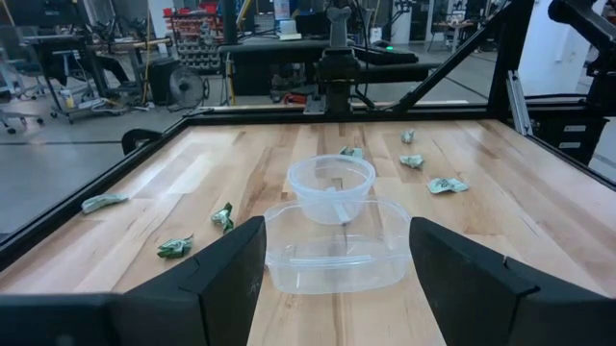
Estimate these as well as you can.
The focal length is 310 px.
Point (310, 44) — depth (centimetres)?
93.2 cm
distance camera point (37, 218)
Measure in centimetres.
36.9 cm
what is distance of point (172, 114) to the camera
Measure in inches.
122.9 in
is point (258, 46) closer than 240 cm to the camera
yes
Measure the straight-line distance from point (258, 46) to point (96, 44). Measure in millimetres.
3116 mm
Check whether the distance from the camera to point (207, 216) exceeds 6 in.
yes
